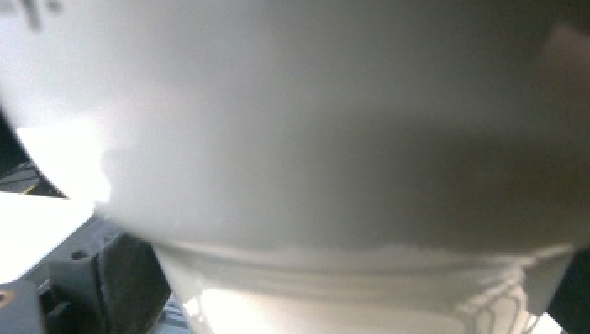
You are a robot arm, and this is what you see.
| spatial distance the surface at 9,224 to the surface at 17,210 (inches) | 0.9 |
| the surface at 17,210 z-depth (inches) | 15.1 |
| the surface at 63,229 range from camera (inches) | 13.8 |
